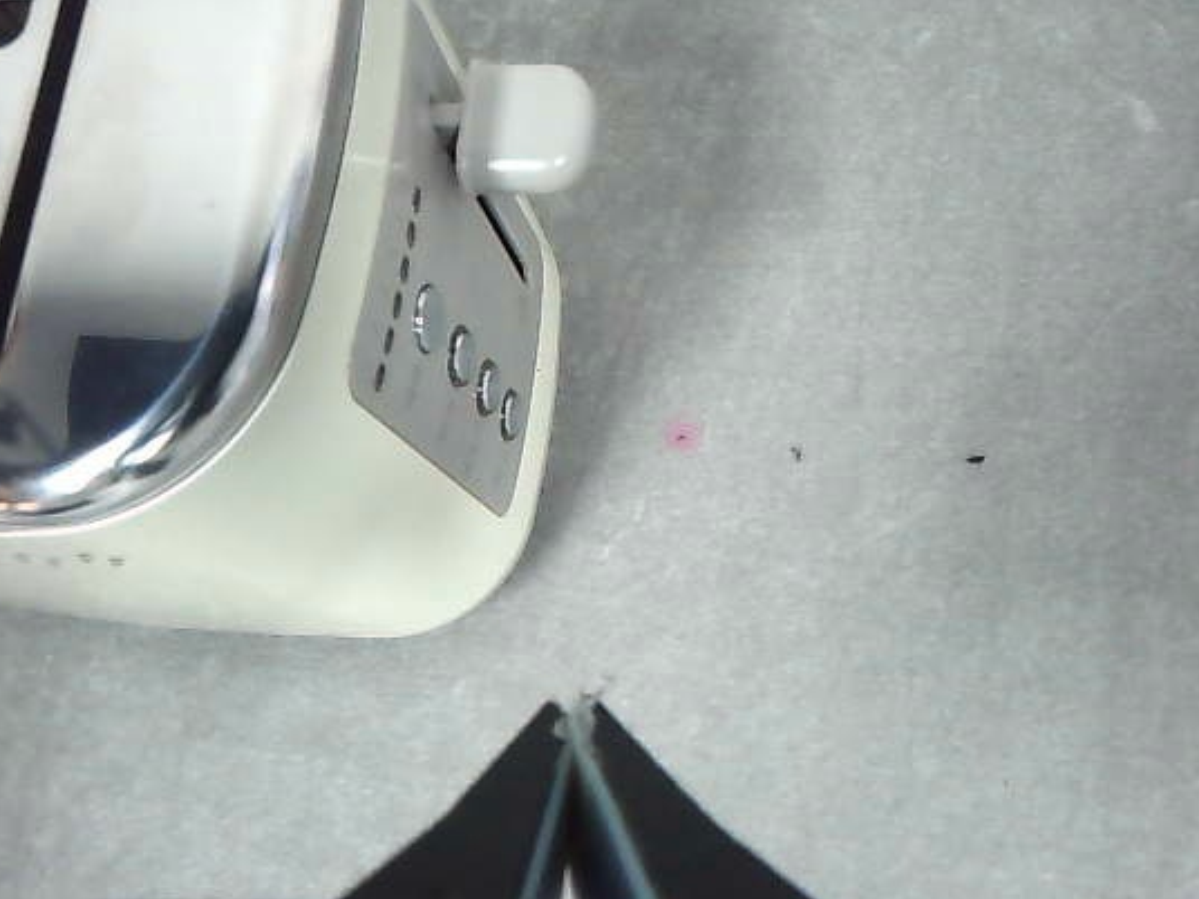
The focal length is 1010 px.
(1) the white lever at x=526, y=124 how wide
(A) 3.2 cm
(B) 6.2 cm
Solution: A
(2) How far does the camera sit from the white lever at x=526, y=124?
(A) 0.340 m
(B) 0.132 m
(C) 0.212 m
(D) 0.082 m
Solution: C
